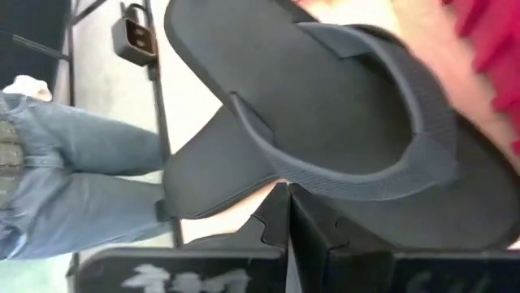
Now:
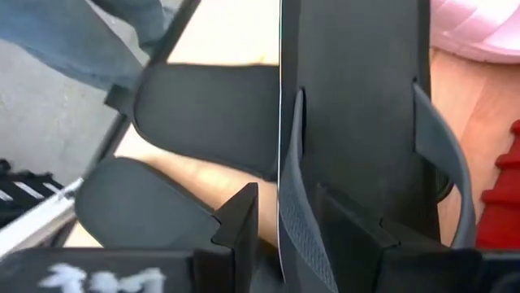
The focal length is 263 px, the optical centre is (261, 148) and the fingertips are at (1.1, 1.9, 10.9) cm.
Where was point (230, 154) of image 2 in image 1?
[249, 178]
